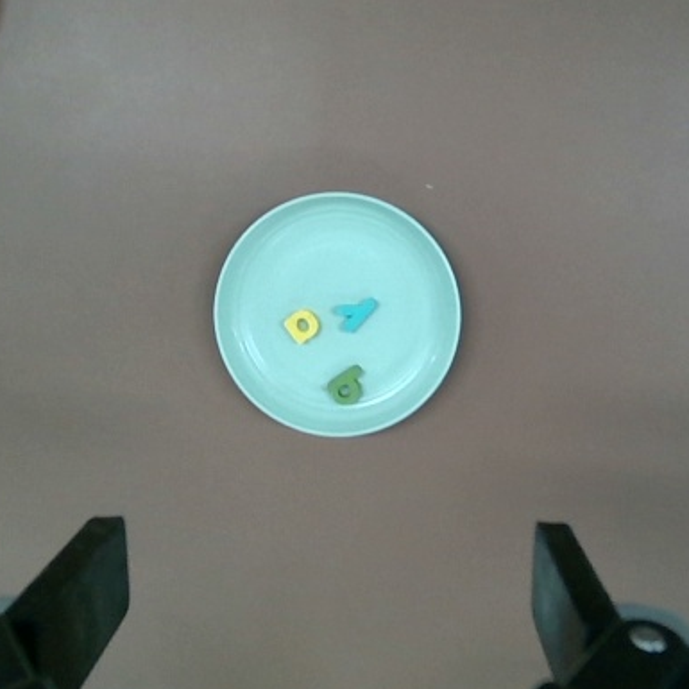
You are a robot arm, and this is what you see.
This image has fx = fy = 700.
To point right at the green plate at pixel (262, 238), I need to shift 82 mm to the left and 51 mm up.
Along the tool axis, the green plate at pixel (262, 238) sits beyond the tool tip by 407 mm.
